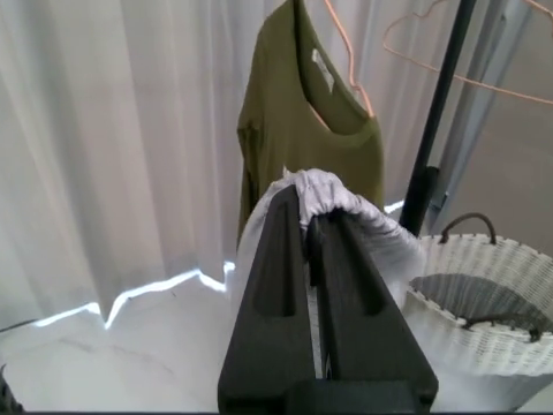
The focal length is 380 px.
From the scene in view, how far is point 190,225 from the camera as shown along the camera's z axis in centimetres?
135.1

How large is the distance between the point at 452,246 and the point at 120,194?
3.219 feet

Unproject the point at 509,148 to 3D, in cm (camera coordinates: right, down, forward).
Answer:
(94.9, -24.2, 152.6)

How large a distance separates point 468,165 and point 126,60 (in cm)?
145.2

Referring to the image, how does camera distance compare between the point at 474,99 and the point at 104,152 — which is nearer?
the point at 104,152

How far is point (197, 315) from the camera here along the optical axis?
1.31 metres

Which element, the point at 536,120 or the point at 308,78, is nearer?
the point at 308,78

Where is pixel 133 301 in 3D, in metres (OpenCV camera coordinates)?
(-0.520, 0.341, 1.342)

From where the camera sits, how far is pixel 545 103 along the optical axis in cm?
135.8

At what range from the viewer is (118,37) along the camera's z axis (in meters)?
0.93

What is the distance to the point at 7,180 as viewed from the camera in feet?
3.17

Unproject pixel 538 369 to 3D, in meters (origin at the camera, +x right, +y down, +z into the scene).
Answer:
(0.567, 0.351, 0.809)

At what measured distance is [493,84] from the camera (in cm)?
155.8

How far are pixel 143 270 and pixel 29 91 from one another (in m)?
0.69

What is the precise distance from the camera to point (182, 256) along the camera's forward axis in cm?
139.6

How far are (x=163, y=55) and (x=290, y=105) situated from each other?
68.2 cm

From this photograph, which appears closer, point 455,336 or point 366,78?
point 455,336

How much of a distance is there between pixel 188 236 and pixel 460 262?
89.9cm

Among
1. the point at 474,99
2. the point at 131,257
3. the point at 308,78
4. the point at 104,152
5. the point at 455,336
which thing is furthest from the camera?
the point at 474,99

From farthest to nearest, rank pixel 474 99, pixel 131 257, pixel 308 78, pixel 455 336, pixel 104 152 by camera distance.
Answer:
pixel 474 99, pixel 131 257, pixel 104 152, pixel 455 336, pixel 308 78

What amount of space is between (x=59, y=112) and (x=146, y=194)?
1.143ft

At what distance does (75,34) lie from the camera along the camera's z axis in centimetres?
88.4

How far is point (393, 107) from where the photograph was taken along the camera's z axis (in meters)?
1.55
